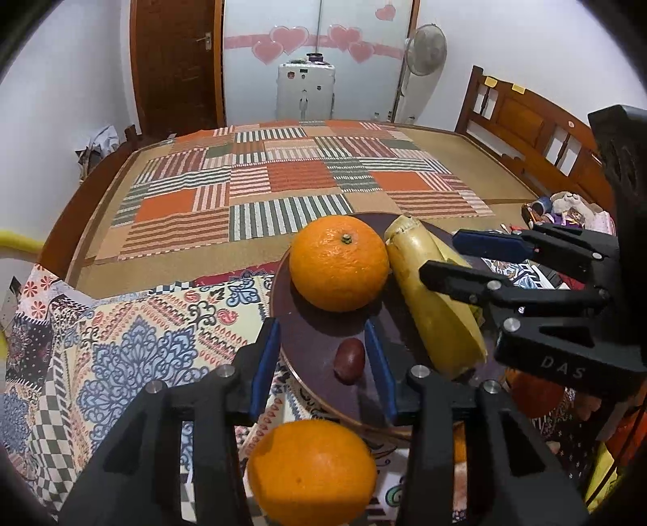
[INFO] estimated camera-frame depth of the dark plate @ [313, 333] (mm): 160
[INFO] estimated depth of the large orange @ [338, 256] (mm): 145
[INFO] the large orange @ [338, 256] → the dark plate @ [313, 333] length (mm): 55
